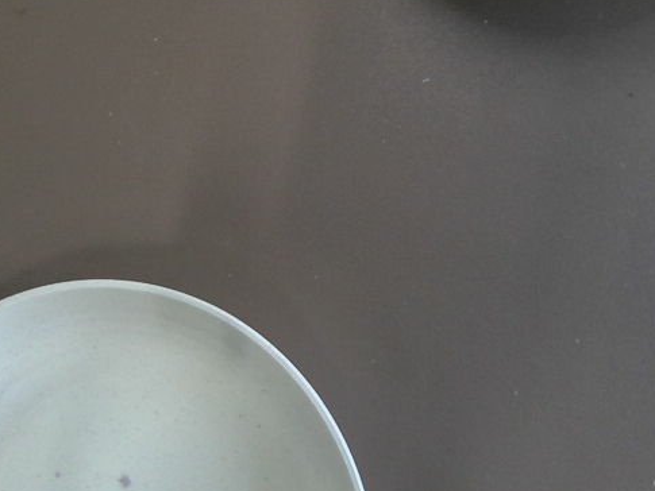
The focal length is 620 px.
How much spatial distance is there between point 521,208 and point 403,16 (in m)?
0.091

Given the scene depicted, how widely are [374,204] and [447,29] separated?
0.077 meters

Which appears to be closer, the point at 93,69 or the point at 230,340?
the point at 230,340

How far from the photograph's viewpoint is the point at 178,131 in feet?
0.842

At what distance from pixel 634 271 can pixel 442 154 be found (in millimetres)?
84

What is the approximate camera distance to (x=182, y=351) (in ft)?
0.810

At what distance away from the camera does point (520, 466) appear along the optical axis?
24.3cm

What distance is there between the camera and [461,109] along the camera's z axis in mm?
250

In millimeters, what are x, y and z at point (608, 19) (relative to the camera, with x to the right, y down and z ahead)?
(110, -89, 248)

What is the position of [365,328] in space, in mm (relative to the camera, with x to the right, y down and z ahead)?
(15, 33, 249)

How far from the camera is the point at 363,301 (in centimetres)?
24.9

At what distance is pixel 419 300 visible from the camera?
248 mm

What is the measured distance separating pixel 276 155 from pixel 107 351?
10.5 cm

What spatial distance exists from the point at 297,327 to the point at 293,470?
0.054 m

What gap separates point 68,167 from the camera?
259 millimetres

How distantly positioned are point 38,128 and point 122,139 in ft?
0.125

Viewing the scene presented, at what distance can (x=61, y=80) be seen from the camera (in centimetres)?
26.1

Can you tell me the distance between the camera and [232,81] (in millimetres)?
256

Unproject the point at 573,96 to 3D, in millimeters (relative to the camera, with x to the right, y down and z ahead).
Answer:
(96, -59, 247)
